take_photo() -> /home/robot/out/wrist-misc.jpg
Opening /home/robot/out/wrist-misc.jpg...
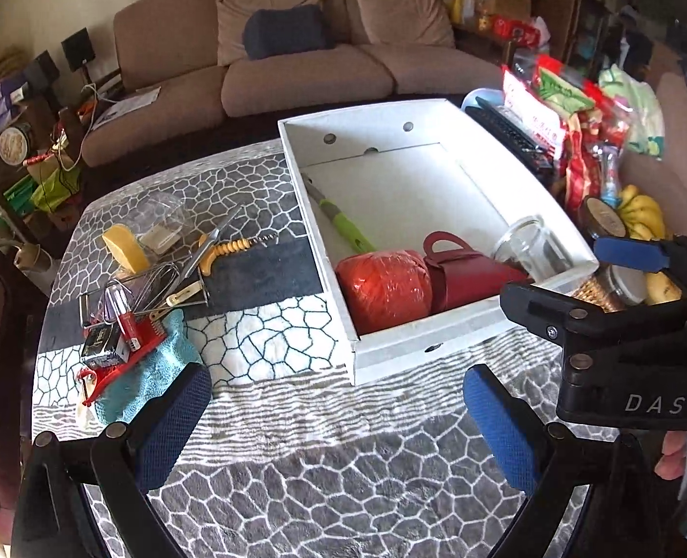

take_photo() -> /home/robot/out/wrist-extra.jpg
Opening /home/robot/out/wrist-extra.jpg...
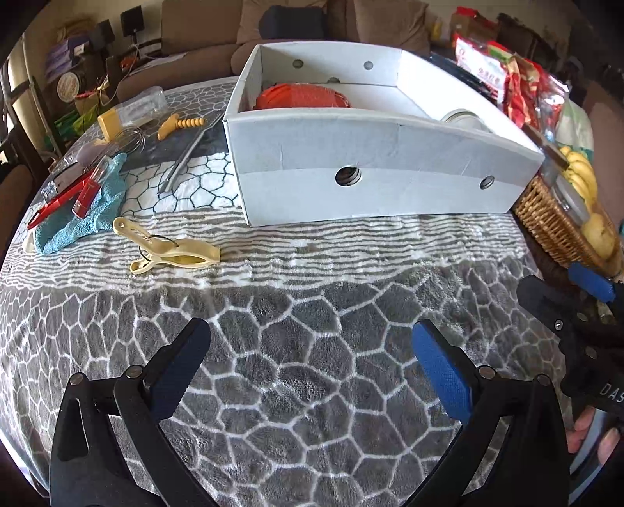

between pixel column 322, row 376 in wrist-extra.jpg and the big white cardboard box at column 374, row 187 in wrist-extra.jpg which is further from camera The big white cardboard box at column 374, row 187 in wrist-extra.jpg.
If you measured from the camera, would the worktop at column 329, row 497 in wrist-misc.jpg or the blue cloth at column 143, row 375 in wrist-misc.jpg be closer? The worktop.
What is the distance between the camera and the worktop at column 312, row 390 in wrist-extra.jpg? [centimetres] 13.5 cm.
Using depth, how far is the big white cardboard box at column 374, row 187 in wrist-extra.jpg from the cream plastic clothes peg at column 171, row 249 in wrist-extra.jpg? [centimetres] 16.5 cm.
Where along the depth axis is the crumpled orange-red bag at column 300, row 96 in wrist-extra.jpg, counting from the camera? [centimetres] 15.9 cm.
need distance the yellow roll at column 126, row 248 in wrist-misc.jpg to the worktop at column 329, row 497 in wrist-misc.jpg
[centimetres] 38.8 cm.
